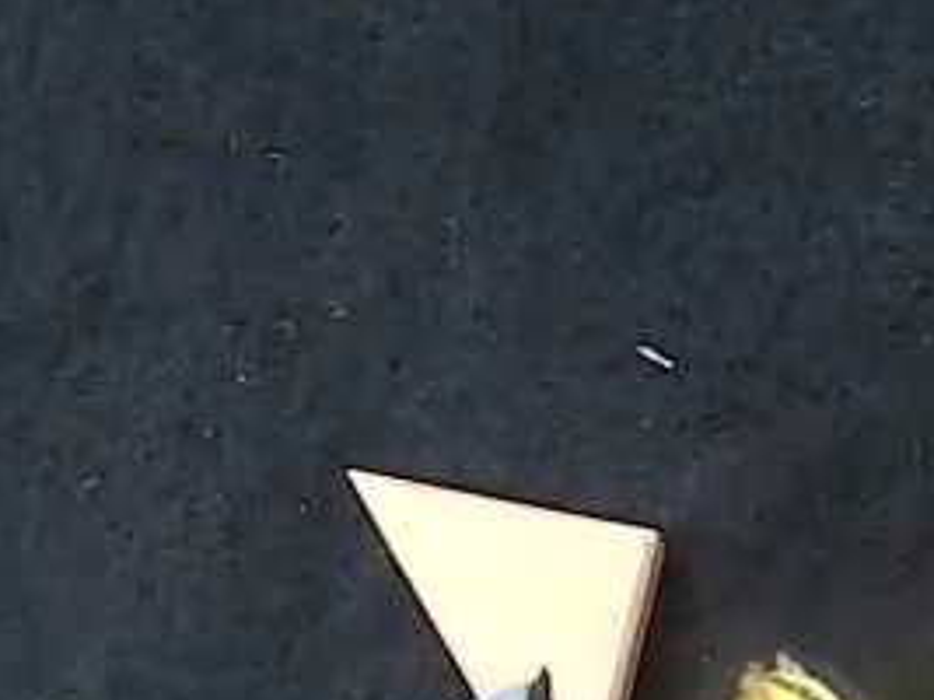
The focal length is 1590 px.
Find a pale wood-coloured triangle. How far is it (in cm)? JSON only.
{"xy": [529, 579], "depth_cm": 16.4}
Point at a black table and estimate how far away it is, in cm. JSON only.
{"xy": [71, 50], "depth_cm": 20.6}
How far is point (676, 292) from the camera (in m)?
0.180
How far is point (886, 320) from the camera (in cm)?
17.5
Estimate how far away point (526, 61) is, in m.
0.195
